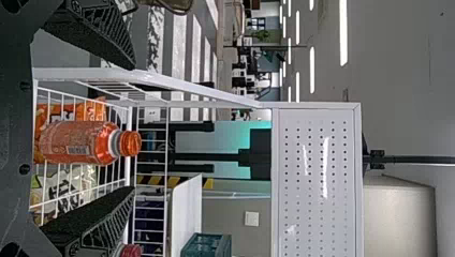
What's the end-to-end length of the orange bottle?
It comes to about 13.8 cm.
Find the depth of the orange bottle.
It's 31.5 cm away.
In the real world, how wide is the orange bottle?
My estimate is 5.9 cm.
